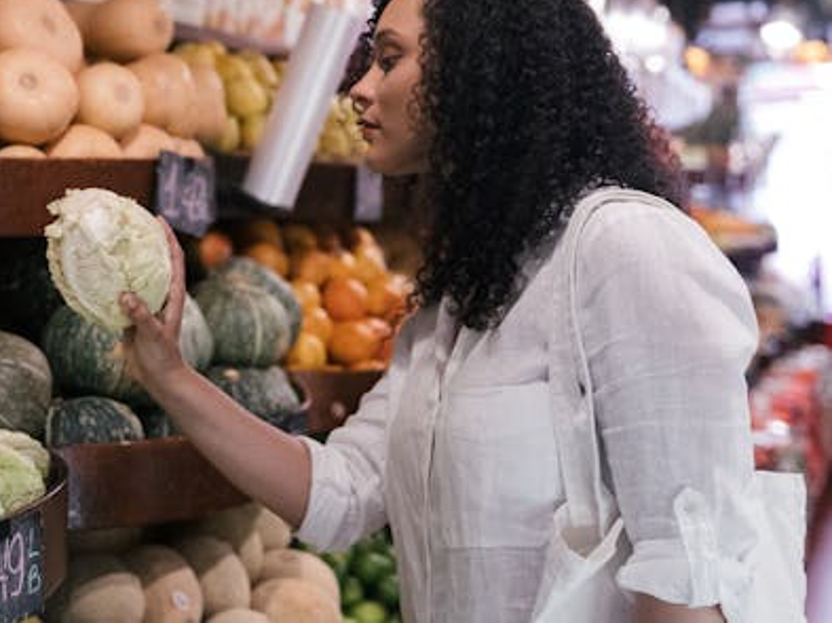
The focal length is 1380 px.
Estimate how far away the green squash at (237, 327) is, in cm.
292.4
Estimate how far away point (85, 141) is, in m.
2.744
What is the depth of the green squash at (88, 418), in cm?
243.0
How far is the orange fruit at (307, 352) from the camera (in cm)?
352.1
